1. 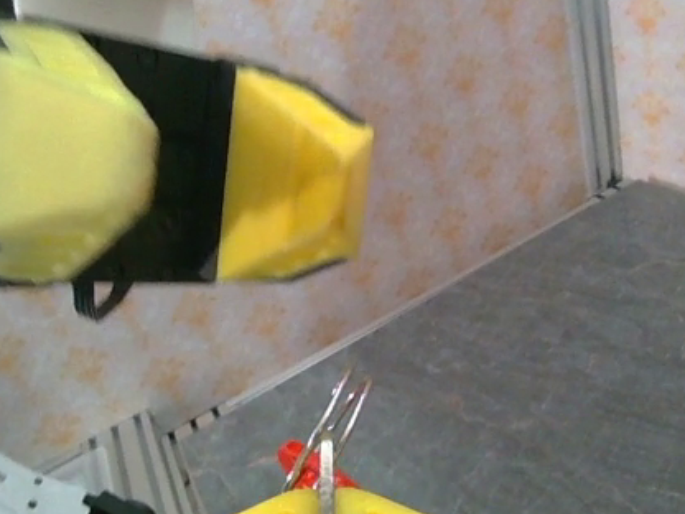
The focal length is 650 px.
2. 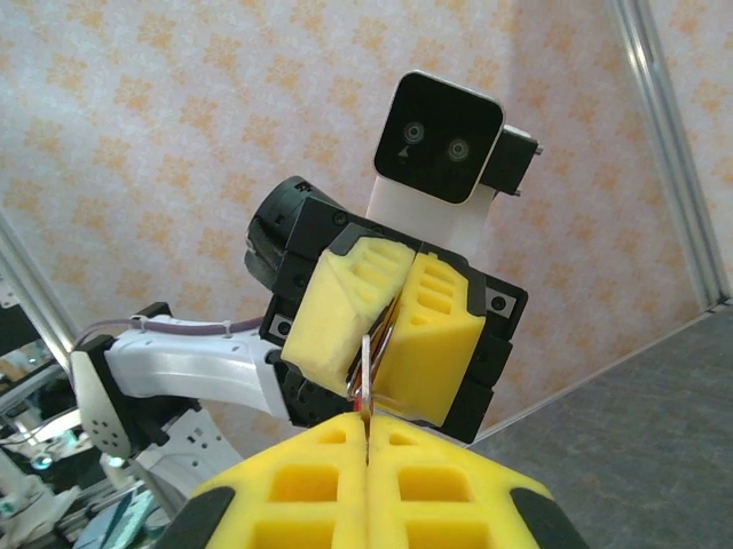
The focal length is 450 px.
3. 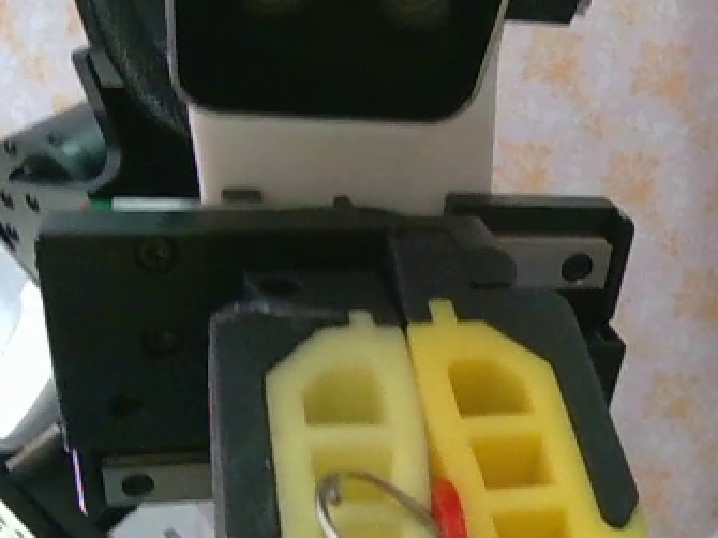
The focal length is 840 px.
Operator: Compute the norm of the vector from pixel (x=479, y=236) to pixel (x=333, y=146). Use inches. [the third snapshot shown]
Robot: Somewhere around 1.1 inches.
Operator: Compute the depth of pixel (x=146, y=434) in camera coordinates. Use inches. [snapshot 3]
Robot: It's 5.8 inches away.
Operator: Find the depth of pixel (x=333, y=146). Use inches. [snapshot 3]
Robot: Somewhere near 5.7 inches.
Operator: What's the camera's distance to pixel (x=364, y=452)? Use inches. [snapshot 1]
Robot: Close to 24.9 inches.
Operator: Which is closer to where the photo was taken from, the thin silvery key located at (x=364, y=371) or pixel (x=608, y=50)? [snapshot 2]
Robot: The thin silvery key located at (x=364, y=371), it seems.
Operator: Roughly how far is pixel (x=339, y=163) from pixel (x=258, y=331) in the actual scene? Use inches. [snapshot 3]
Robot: The distance is about 1.7 inches.
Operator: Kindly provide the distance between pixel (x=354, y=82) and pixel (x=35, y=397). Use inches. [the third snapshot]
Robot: About 11.5 inches.
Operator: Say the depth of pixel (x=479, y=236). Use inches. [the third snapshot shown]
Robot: Somewhere near 5.4 inches.
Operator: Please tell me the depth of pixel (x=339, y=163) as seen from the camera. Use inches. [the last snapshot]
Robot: About 5.8 inches.
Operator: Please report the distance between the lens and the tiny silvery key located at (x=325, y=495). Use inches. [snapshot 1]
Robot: 3.3 inches.
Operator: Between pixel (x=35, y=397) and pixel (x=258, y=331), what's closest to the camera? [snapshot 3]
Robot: The closer one is pixel (x=258, y=331).
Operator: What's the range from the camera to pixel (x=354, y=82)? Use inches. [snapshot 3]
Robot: Approximately 4.7 inches.
